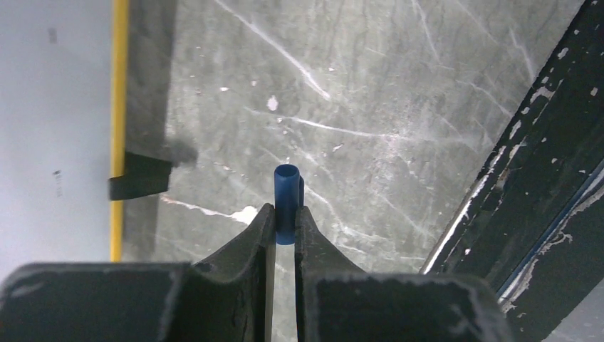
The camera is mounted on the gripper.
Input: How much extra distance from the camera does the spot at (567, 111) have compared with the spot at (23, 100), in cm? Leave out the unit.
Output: 4.6
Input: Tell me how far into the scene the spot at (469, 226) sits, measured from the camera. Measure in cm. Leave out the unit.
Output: 20.4
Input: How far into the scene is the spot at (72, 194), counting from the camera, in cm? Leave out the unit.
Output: 15.6
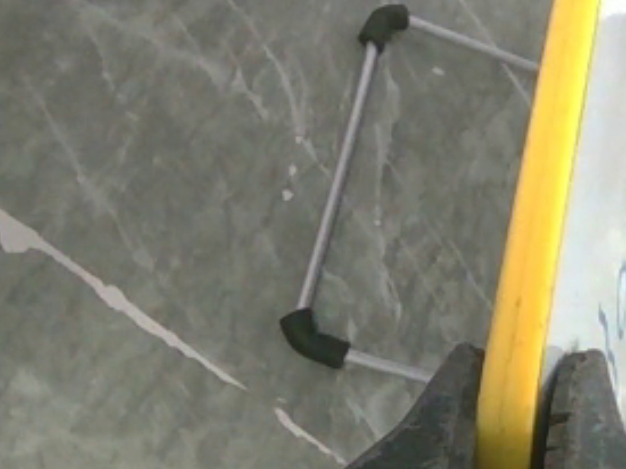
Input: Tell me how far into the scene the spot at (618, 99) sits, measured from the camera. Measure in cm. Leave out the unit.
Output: 15.3
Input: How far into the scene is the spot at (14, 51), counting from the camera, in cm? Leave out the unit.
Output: 36.0
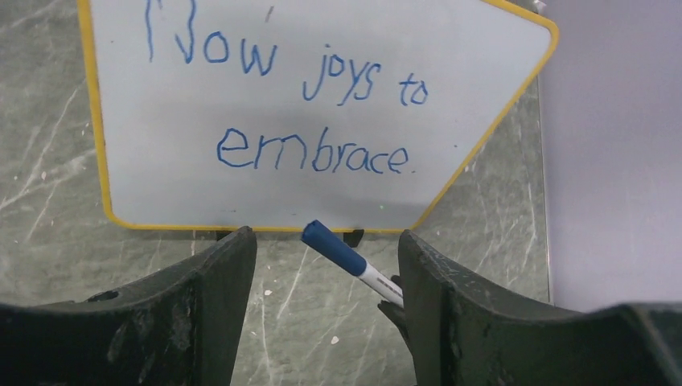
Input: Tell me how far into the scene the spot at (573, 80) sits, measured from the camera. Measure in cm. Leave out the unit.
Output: 66.8
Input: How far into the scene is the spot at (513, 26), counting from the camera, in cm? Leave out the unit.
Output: 27.3
